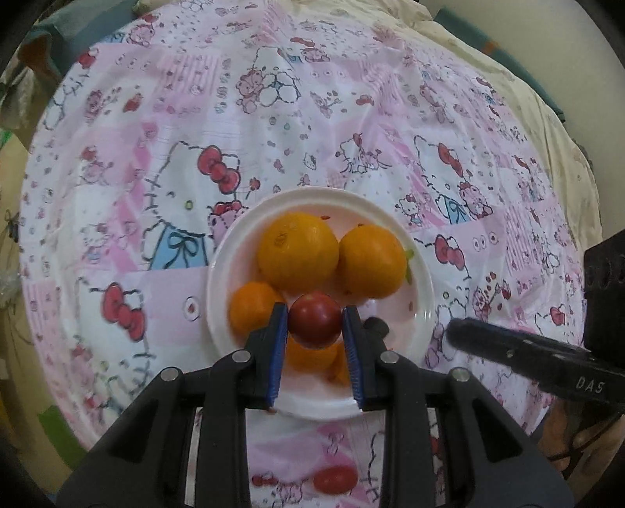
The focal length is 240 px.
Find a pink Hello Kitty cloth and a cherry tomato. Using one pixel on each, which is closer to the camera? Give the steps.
Pink Hello Kitty cloth: at (207, 108), depth: about 22.7 cm
Cherry tomato: at (315, 320), depth: about 11.4 cm
Depths: 11.4 < 22.7
Closer to the camera: cherry tomato
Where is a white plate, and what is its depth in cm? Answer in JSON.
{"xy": [307, 396], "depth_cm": 15.9}
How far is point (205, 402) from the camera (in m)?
0.056
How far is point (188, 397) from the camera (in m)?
0.062
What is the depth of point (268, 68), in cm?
24.4
